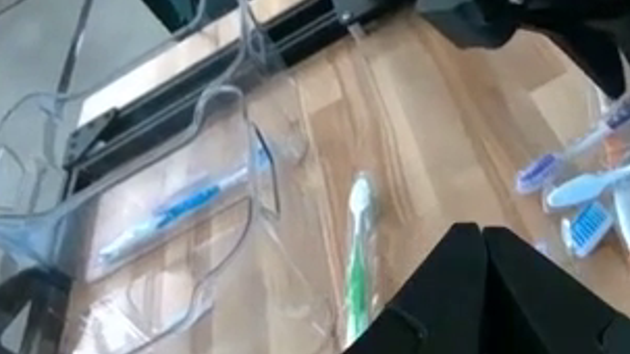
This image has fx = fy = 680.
The range from the camera to the surface at (38, 240) is 59.7 cm.
The range from the camera to the surface at (250, 269) is 49.9 cm.
The range from the camera to the surface at (290, 94) is 62.6 cm.
The range from the camera to the surface at (67, 302) is 59.5 cm.
The range from the camera to the surface at (279, 203) is 52.9 cm.
The range from the camera to the surface at (614, 352) is 6.2 cm.
In this image, the depth of the surface at (175, 319) is roughly 50.8 cm.
